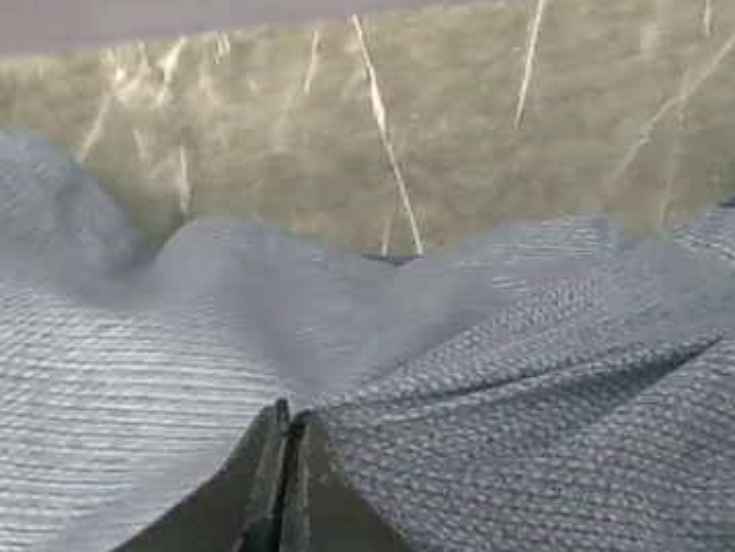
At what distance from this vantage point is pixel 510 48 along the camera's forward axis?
395mm

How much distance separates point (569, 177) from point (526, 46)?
68 mm

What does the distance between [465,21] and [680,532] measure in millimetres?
299

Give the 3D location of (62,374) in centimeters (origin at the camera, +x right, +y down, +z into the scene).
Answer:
(-7.4, 2.4, 19.0)

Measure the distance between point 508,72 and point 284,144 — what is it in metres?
0.112

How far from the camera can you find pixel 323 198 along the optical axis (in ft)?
1.246

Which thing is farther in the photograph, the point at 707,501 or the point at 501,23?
the point at 501,23

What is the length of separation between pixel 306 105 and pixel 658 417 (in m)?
0.266

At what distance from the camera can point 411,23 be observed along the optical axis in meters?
0.399

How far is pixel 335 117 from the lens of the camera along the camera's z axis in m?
0.388

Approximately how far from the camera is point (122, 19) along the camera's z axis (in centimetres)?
38.4

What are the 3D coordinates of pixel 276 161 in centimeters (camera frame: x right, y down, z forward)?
(-4.4, -5.4, 38.4)

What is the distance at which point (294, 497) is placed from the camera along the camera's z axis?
98mm

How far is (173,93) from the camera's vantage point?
1.284 ft

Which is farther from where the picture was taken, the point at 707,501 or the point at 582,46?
the point at 582,46

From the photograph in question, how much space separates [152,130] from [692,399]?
0.969ft

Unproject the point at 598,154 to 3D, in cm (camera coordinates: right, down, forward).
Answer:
(10.7, -5.6, 38.4)

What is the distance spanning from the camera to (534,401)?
0.561 feet

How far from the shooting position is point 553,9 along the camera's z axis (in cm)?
40.0

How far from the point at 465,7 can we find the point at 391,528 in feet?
1.153
